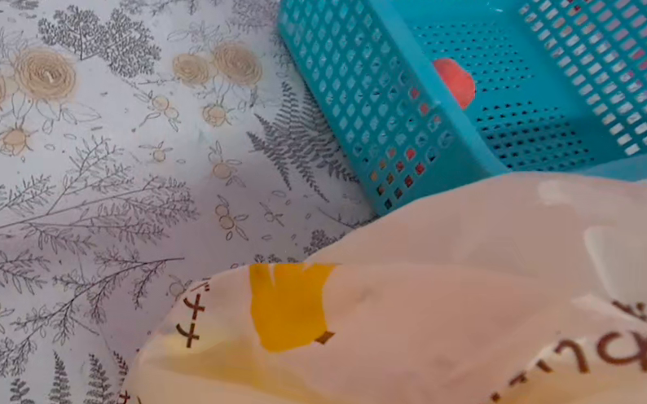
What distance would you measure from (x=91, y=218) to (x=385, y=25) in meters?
0.191

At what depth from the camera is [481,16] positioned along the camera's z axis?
0.629m

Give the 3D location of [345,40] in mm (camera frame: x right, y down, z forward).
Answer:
(8, -97, 390)

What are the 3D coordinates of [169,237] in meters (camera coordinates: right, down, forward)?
(-0.092, 0.020, 0.314)

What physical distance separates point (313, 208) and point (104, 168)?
5.66 inches

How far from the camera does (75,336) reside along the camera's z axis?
254mm

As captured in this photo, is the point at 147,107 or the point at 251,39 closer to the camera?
the point at 147,107

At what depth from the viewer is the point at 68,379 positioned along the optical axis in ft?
0.792

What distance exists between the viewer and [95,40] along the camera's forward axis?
36.1 centimetres

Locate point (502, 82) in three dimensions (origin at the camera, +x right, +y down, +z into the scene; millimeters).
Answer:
(148, -97, 582)

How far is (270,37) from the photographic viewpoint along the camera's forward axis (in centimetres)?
45.7

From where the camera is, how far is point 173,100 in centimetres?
37.0

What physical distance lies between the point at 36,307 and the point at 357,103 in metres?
0.243

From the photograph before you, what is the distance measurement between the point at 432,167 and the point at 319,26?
129 mm

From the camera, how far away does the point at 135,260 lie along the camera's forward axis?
295 mm

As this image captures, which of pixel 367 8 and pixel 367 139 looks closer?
pixel 367 8

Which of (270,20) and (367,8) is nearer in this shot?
(367,8)

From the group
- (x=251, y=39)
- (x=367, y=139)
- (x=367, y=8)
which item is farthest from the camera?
(x=251, y=39)

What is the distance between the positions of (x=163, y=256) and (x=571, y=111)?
0.437 m

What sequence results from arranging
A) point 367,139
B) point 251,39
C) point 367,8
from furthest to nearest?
1. point 251,39
2. point 367,139
3. point 367,8

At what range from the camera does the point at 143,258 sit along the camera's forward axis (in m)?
0.297

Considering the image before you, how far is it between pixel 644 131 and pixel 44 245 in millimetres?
520

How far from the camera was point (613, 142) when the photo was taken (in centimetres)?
59.3
